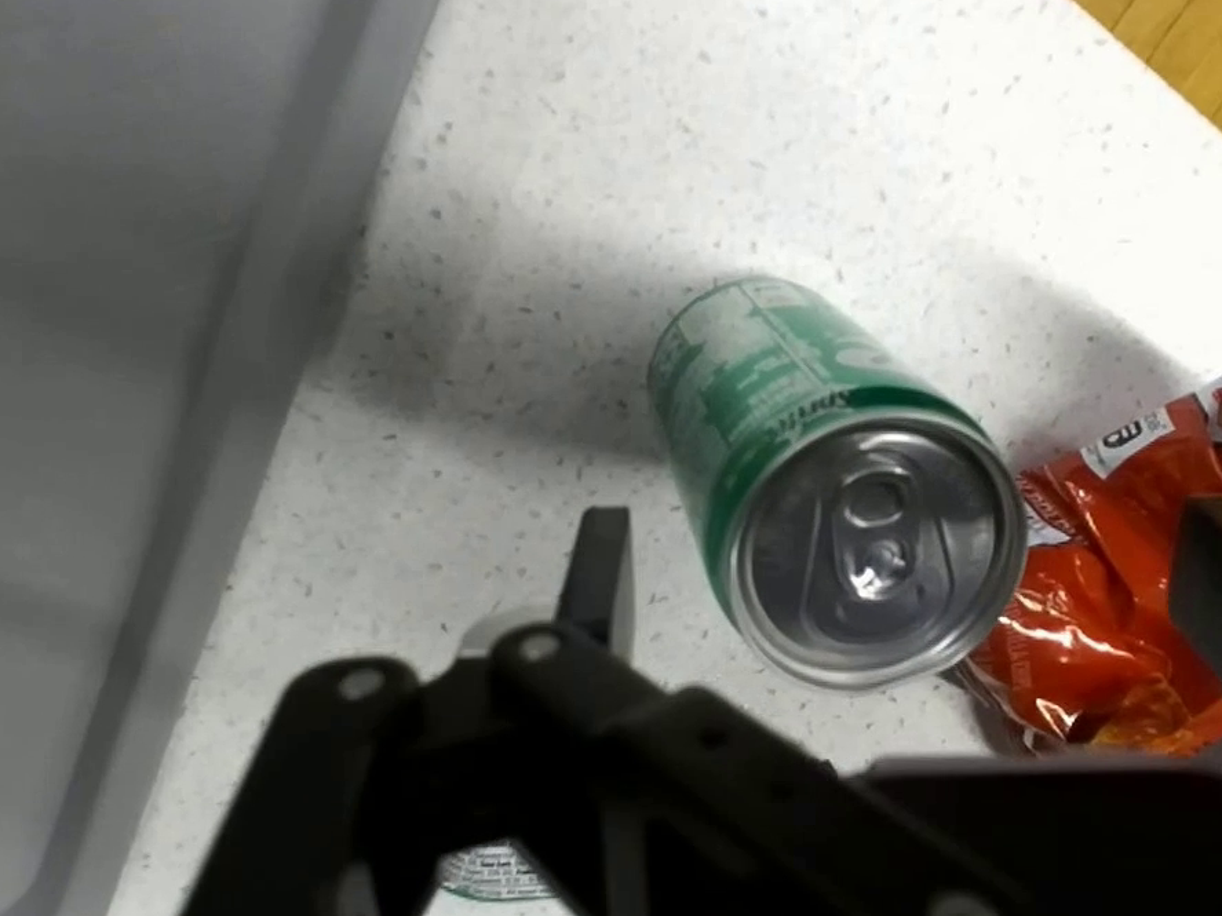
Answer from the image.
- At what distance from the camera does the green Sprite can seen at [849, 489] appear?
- The green Sprite can seen at [849, 489] is at a depth of 16.6 centimeters.
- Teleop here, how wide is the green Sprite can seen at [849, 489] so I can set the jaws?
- The green Sprite can seen at [849, 489] is roughly 5.2 centimeters across.
